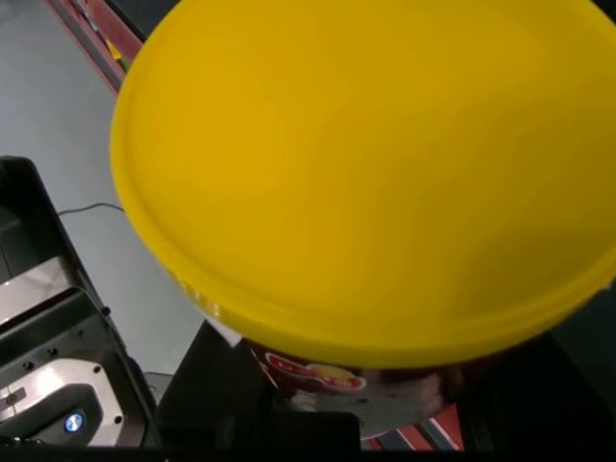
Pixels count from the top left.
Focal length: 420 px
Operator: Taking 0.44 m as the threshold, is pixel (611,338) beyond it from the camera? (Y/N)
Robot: N.
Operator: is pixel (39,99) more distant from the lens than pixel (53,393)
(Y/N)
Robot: Y.
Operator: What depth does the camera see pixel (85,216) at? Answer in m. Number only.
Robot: 1.5
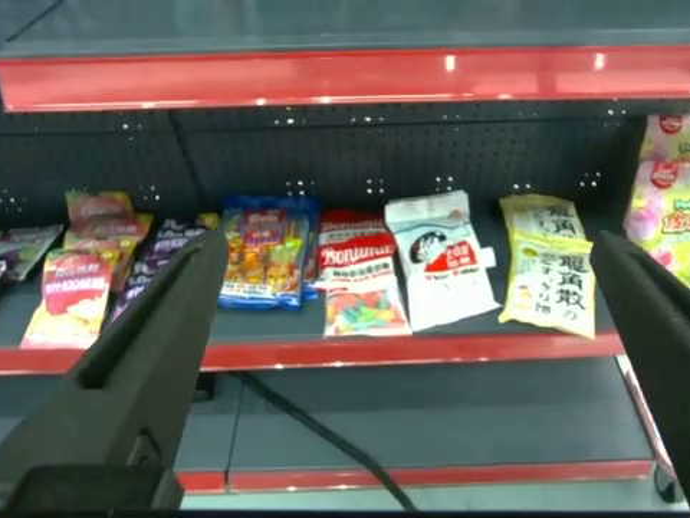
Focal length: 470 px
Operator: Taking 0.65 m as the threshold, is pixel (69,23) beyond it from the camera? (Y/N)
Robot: N.
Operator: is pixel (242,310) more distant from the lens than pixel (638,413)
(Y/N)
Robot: N.
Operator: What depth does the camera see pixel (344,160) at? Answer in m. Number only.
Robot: 0.8
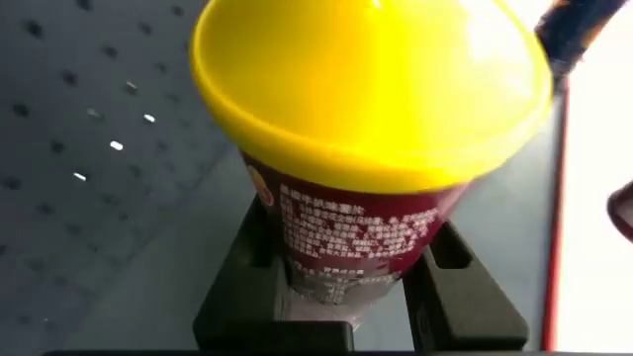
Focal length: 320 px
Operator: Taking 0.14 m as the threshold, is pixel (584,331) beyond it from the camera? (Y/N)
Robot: Y.
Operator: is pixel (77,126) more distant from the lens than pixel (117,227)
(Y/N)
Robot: N.
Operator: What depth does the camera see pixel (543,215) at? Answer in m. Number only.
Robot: 0.3
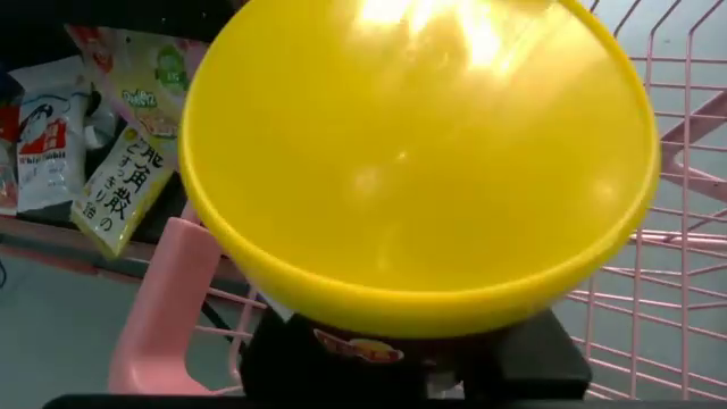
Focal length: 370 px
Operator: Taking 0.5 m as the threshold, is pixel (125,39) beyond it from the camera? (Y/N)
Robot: N.
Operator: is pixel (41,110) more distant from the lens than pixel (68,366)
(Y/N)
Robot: N.
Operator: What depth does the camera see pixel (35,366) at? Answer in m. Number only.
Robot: 1.1
